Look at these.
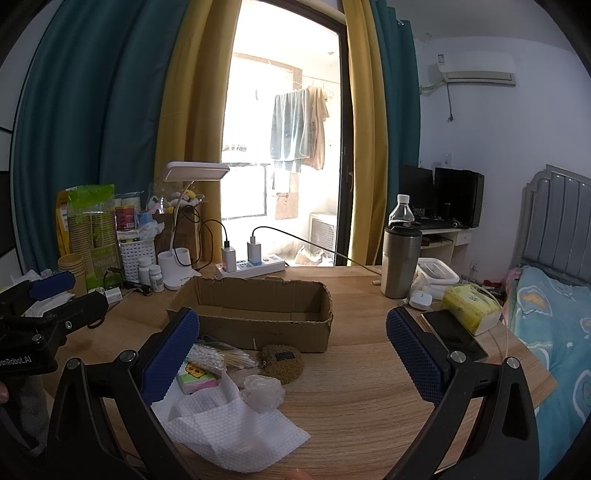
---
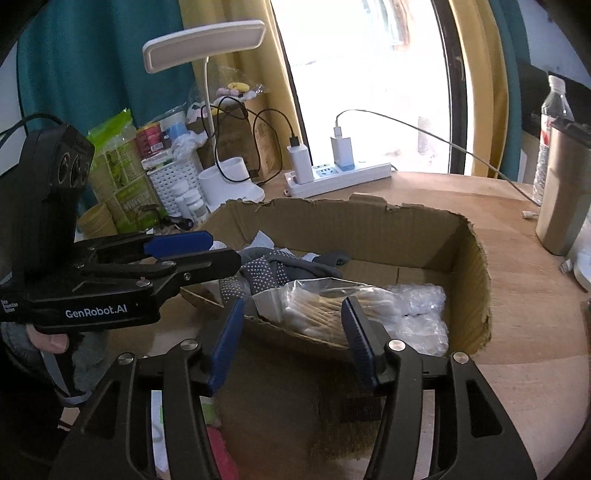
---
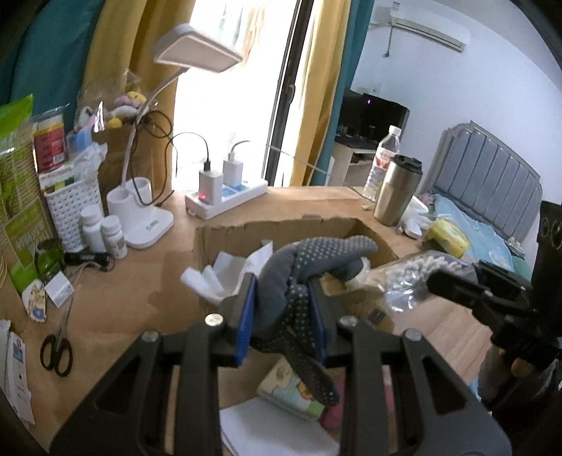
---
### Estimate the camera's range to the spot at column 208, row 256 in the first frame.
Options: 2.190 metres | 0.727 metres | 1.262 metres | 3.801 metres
0.727 metres

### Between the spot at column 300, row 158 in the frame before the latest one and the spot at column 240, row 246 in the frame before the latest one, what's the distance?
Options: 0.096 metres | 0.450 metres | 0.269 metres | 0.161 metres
0.161 metres

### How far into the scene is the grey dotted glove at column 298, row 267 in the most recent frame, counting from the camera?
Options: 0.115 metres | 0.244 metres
0.115 metres

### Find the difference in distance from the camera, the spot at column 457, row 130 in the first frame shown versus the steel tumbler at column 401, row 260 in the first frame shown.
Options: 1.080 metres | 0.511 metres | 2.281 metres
1.080 metres

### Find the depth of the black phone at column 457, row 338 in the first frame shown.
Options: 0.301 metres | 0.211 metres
0.301 metres

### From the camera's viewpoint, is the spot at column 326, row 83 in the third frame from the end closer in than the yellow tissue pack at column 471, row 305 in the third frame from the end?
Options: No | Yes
No

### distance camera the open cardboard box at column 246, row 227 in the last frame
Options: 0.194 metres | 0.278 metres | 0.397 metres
0.278 metres

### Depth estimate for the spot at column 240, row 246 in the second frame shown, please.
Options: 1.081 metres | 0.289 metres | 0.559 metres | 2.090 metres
0.289 metres

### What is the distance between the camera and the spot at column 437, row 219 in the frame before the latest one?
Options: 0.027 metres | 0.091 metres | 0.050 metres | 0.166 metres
0.166 metres

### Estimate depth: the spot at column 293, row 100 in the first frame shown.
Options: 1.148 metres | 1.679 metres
1.679 metres

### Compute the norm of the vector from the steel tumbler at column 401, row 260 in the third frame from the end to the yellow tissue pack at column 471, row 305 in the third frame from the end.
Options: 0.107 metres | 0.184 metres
0.184 metres

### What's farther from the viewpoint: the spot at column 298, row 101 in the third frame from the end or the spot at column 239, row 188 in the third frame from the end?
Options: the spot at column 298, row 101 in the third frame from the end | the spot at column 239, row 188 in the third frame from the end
the spot at column 239, row 188 in the third frame from the end

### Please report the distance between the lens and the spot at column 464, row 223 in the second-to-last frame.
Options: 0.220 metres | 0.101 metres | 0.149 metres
0.149 metres

